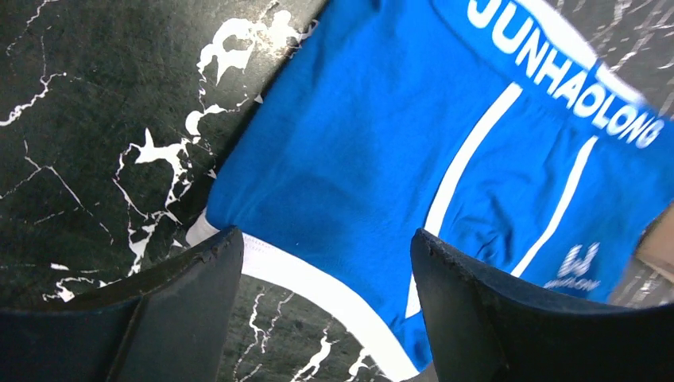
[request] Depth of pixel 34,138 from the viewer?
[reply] 12.3 centimeters
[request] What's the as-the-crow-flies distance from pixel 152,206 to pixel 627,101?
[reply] 29.2 centimeters
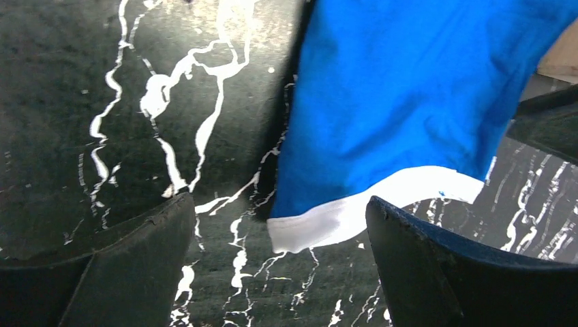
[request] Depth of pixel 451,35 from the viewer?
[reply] 17.7 centimeters
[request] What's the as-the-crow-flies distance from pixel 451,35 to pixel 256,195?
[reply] 15.3 centimeters
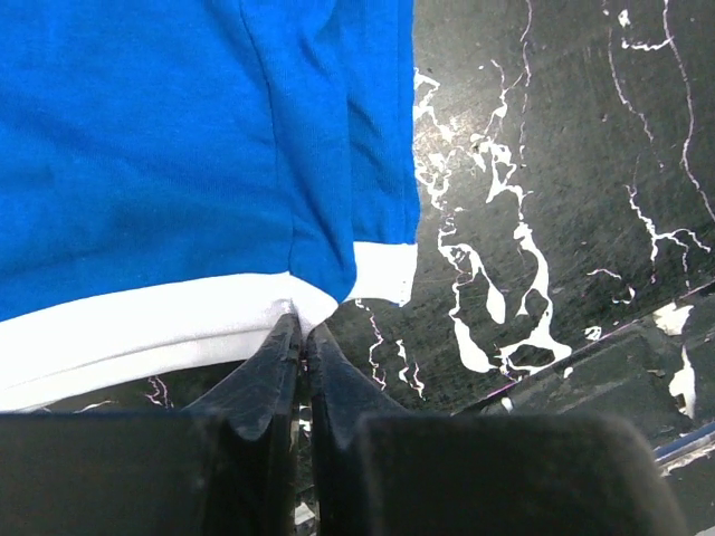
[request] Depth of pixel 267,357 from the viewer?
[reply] 10.7 centimeters
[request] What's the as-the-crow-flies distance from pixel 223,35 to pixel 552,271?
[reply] 13.2 centimeters
